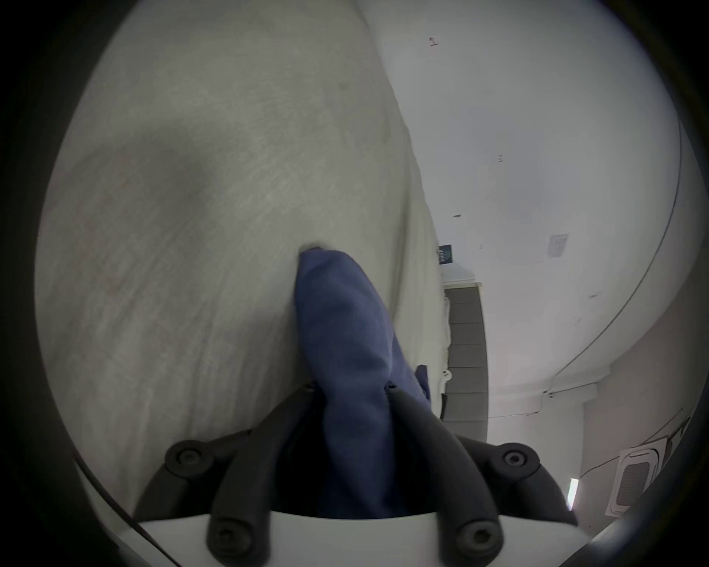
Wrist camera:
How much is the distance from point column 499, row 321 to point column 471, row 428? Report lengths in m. roughly 1.40 metres
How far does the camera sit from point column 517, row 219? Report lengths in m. roughly 1.02 metres
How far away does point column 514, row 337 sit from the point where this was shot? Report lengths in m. roughly 2.04 metres
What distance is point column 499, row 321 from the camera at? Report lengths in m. roughly 1.85 metres
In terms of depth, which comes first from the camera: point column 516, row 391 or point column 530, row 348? point column 530, row 348
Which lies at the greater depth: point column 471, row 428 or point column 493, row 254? point column 493, row 254
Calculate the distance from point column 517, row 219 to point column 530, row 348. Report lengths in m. roughly 2.30 metres
